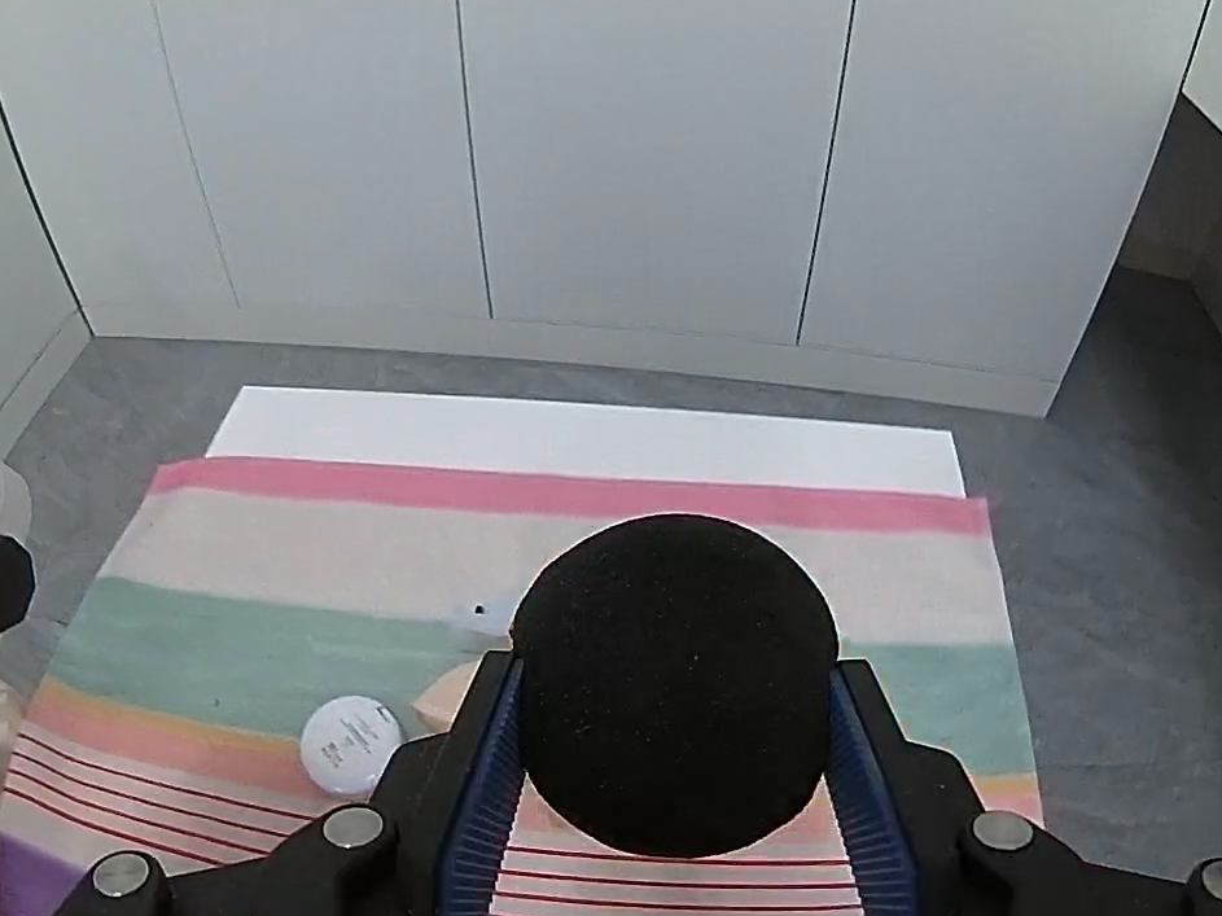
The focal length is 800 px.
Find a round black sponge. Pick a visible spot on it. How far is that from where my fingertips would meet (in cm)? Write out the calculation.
Where the fingertips would meet: at (673, 694), depth ≈ 12.9 cm
Round black sponge: at (674, 647), depth ≈ 11.4 cm
Forward = object depth − fingertip depth = 11.4 − 12.9 = -1.5 cm
Right of the fingertips ≈ 0.0 cm
Down from the fingertips ≈ -1.1 cm
Total distance = √(forward² + right² + down²) = √((-1.5)² + 0.0² + (-1.1)²) = 1.9 cm
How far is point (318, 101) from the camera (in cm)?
92.9
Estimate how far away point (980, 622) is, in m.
0.454
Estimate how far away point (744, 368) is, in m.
1.229
